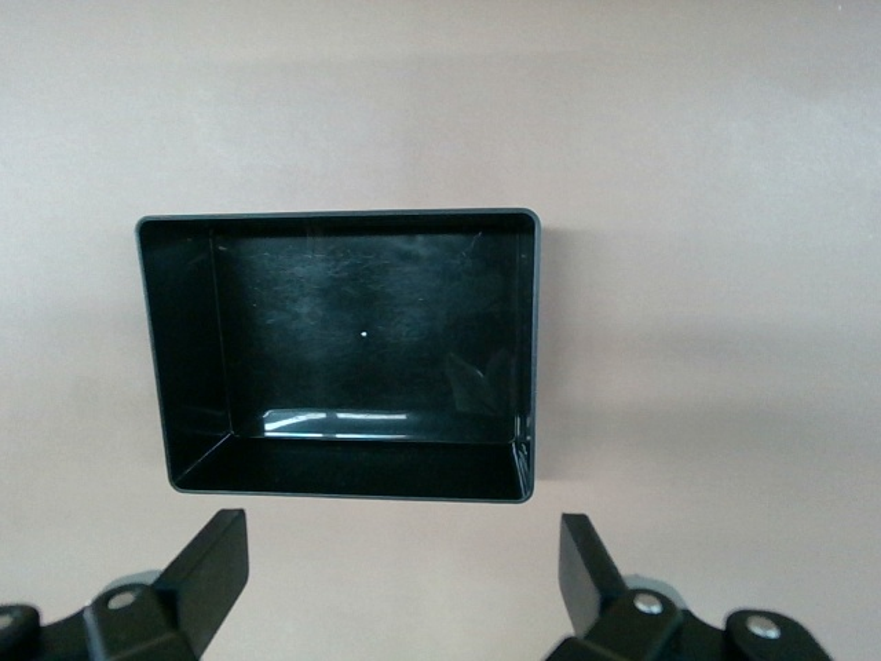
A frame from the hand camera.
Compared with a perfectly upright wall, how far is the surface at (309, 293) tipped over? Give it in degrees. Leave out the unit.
90

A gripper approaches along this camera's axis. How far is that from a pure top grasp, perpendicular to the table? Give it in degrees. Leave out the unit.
12

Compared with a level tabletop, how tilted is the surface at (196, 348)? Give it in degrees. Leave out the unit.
86

